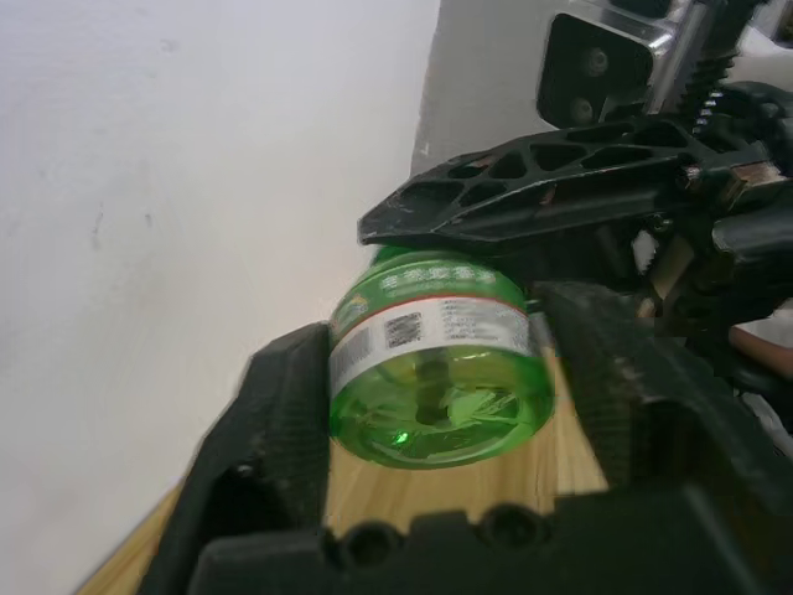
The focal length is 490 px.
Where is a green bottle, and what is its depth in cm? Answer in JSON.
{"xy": [439, 377], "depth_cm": 8.5}
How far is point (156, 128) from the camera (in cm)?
21.8
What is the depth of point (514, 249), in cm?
10.2
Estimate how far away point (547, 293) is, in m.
0.094
